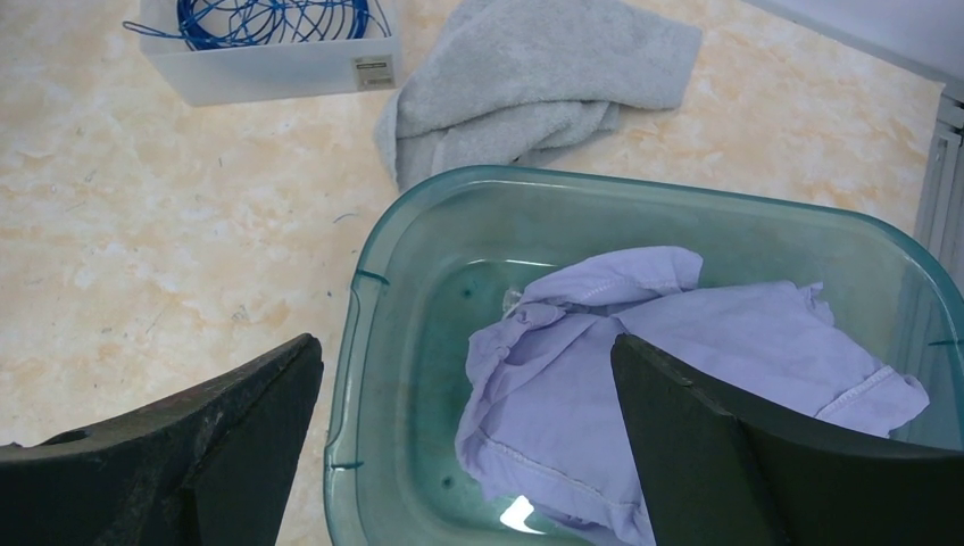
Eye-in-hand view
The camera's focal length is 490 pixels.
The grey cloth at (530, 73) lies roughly 26.3 cm from the fingertips.
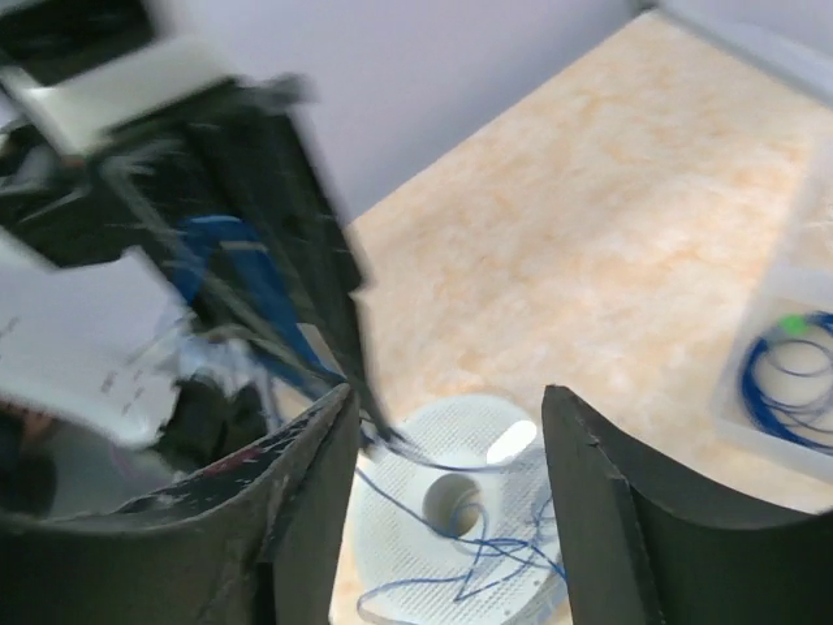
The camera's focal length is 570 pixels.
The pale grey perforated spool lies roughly 32.5 cm from the fingertips.
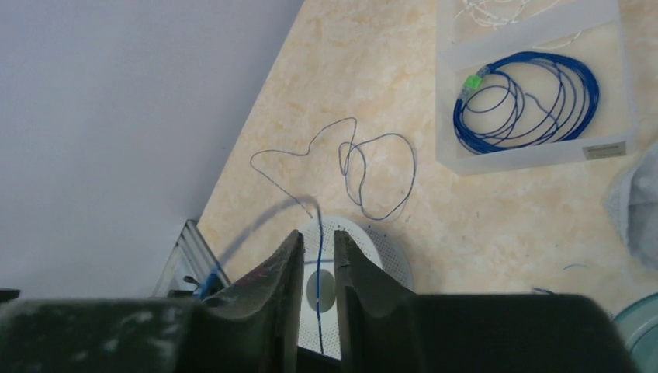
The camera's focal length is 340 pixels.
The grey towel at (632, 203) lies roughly 29.8 cm from the fingertips.
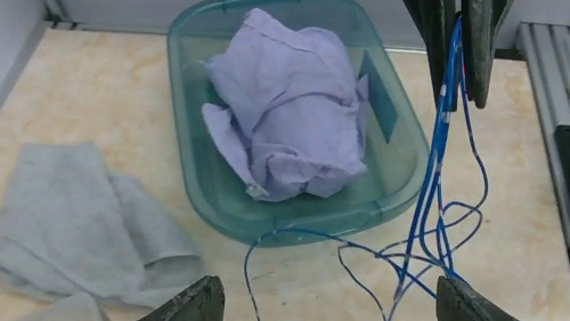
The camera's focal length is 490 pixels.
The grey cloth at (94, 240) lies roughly 41.1 cm from the fingertips.
